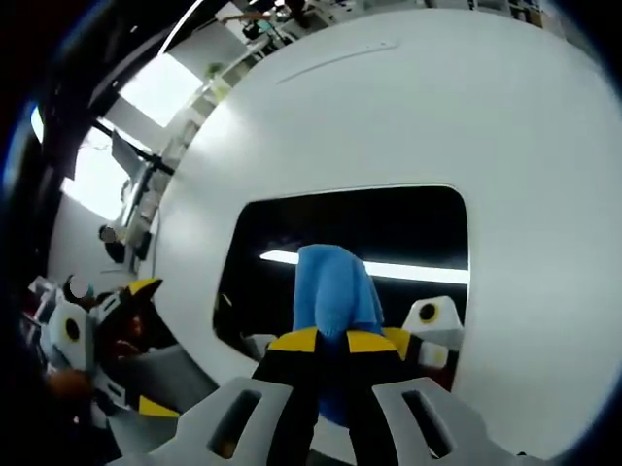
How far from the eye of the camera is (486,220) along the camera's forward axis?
111 mm

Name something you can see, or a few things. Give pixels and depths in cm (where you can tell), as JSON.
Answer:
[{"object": "mirror", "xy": [389, 223]}, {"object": "cleaning cloth", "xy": [333, 286], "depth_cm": 11.7}]

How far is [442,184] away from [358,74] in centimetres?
25.4

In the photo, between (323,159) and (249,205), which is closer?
(323,159)

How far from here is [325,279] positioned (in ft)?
0.40

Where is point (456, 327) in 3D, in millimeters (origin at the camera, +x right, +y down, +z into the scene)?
(81, 55, 96)

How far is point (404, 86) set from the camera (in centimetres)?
19.2

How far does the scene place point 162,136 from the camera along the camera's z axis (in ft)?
10.01

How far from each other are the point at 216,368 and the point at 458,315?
24.4 cm

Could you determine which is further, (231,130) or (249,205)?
(231,130)

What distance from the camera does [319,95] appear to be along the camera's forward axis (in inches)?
10.56

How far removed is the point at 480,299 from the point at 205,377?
0.32 meters

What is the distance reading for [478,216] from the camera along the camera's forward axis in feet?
0.38

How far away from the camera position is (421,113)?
0.549ft

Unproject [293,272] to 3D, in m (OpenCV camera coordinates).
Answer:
(-0.024, 0.029, 0.168)

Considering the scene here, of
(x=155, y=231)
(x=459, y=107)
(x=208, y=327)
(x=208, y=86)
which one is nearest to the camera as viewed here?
(x=459, y=107)

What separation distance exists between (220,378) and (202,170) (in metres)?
0.41

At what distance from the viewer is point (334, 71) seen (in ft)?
0.94
